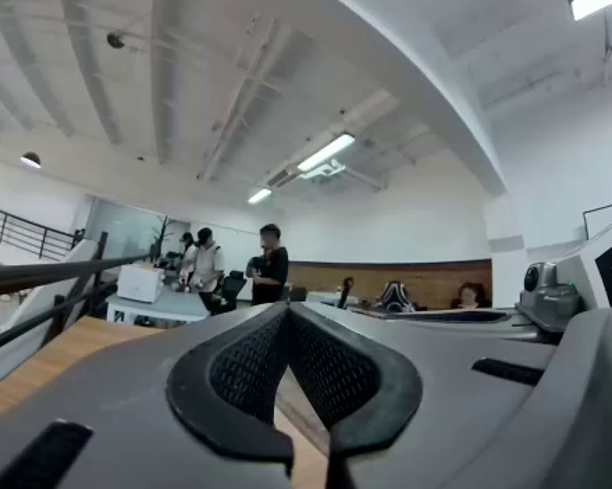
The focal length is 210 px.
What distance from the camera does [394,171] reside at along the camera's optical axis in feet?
11.774

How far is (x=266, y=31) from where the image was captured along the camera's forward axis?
141.9 cm

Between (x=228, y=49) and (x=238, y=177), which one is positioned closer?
(x=228, y=49)

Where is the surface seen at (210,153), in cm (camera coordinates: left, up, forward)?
(199.9, 187.6, 382.8)

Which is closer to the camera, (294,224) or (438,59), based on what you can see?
(438,59)

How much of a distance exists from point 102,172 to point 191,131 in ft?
10.754

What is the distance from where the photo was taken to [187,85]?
222.5 cm

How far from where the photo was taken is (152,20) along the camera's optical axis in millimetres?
1052

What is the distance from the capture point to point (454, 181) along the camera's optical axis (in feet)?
8.965

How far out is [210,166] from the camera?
170.29 inches

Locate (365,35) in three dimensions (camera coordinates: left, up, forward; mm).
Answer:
(-292, 875, 621)

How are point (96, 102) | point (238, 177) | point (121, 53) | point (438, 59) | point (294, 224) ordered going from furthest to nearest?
point (294, 224), point (238, 177), point (96, 102), point (121, 53), point (438, 59)

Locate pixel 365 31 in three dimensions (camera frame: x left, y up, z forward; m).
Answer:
(-0.289, 0.879, 0.601)

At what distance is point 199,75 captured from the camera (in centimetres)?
205.7

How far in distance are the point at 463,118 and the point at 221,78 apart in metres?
2.838

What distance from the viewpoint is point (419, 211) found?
125.73 inches

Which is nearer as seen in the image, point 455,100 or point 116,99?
point 455,100

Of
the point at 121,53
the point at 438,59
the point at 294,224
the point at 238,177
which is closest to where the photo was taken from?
the point at 438,59

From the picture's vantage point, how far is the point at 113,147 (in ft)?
12.784

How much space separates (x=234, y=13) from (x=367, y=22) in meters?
1.832

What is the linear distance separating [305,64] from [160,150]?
13.369 feet

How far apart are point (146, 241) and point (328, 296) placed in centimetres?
519.4

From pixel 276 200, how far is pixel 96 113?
5.364m
